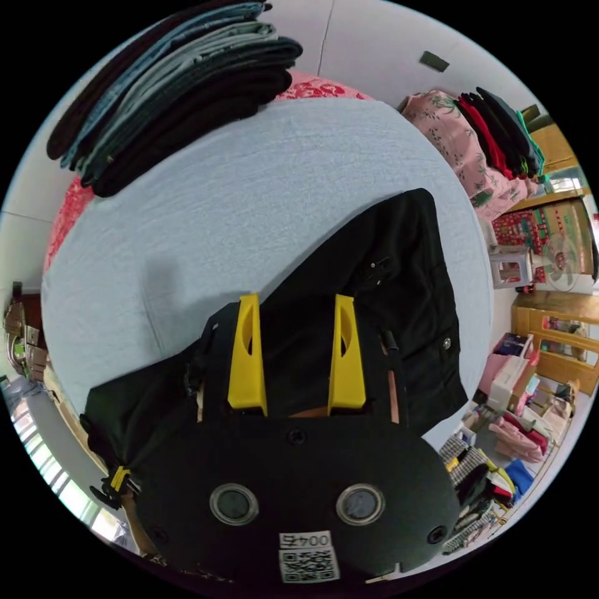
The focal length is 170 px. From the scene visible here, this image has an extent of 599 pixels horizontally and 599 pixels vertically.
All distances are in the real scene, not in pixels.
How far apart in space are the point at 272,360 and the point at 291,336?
0.153 feet

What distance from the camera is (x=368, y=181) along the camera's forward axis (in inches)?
9.25

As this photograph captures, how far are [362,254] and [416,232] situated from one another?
11.4 cm

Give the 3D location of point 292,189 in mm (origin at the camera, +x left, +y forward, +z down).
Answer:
(9, 231, -175)

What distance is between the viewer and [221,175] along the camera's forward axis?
0.221m

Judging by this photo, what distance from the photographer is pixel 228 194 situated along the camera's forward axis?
0.742ft

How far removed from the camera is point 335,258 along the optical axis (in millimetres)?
239

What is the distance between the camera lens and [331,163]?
0.229 m

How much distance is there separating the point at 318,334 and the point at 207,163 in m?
0.341

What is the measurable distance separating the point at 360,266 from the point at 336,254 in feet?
0.129

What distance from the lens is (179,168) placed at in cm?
21.2

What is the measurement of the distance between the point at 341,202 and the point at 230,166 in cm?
19.3

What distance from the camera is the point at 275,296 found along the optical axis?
0.244m

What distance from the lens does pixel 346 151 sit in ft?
0.747

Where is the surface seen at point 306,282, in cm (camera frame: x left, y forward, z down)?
(-1.2, 24.2, -3.0)

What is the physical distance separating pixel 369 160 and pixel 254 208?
22.5 cm

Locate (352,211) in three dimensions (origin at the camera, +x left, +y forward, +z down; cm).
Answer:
(-8.5, 23.9, -14.3)

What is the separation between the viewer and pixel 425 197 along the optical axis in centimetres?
22.7
